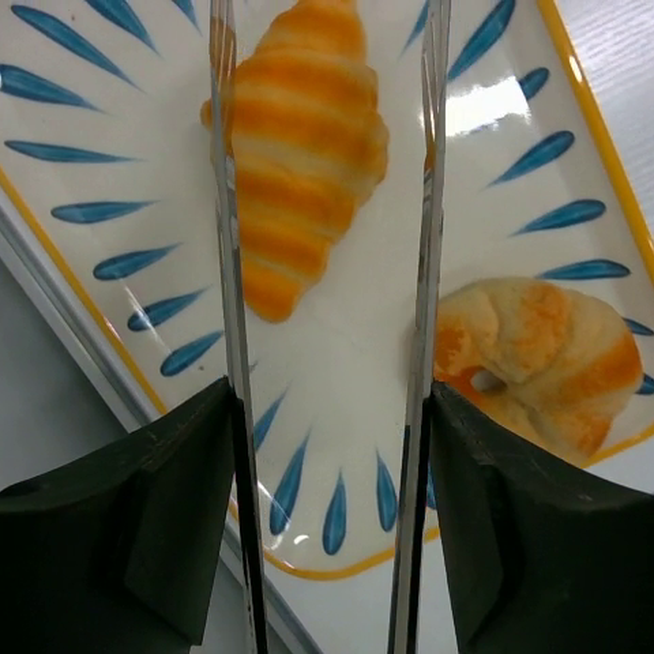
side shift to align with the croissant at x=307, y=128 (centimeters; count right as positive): -1.2
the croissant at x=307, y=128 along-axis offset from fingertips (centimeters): 11.9
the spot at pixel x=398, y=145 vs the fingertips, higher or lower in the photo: higher
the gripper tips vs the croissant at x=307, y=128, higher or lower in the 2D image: lower
